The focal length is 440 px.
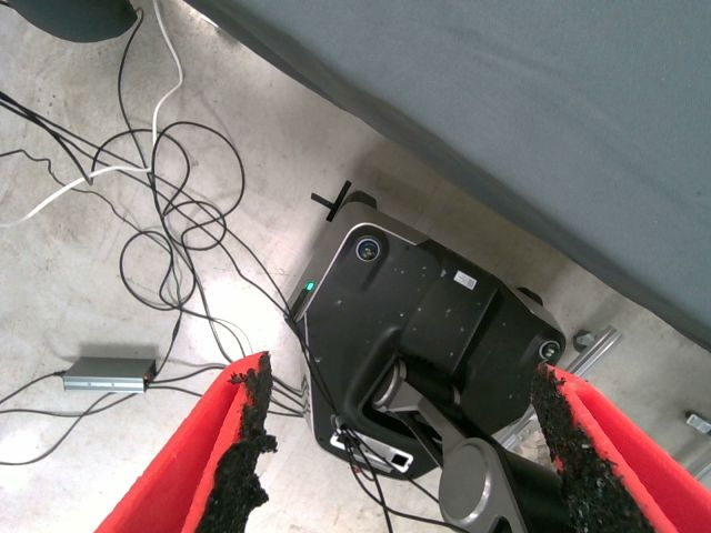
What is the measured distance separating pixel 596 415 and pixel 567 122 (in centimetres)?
24.8

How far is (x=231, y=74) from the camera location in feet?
2.933

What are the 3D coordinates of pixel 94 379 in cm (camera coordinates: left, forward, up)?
(57.2, 91.9, -23.0)

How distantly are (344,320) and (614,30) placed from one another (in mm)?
702

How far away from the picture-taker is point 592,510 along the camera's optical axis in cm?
7.5

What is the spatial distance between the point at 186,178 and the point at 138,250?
19.0 centimetres

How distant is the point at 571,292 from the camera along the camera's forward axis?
1.103 meters

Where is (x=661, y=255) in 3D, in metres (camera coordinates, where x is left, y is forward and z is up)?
(-0.223, 0.321, 0.012)

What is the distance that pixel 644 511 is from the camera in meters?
0.063

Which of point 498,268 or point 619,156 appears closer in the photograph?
point 619,156

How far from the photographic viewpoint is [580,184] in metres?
0.292

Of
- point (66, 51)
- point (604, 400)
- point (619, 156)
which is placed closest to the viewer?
point (604, 400)

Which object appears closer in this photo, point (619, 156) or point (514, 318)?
point (619, 156)

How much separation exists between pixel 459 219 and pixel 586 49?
75.7 cm

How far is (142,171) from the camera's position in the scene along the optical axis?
2.973ft

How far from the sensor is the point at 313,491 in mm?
1122

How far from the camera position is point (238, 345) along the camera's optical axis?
1014mm

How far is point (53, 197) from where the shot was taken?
0.896 meters

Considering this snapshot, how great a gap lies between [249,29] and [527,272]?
36.95 inches

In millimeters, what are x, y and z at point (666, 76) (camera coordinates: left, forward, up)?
(-193, 273, 125)

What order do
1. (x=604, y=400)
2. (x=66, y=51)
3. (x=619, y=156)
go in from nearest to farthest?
(x=604, y=400) → (x=619, y=156) → (x=66, y=51)

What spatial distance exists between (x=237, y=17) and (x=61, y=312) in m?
0.939
